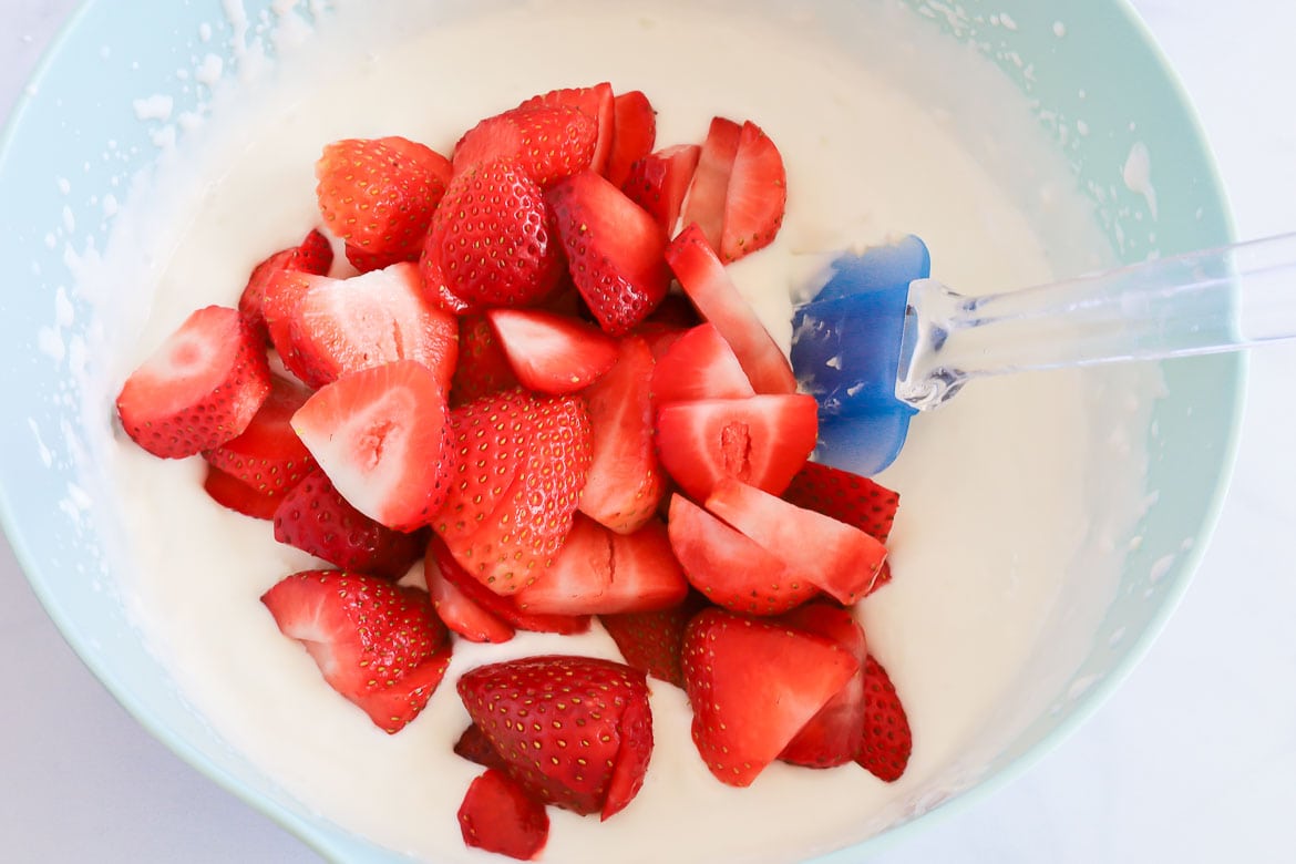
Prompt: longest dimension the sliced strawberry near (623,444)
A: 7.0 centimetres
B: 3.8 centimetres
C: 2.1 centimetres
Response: B

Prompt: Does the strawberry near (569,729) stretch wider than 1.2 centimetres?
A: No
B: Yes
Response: B

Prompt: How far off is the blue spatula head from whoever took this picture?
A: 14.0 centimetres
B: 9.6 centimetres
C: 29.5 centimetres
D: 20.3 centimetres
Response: C

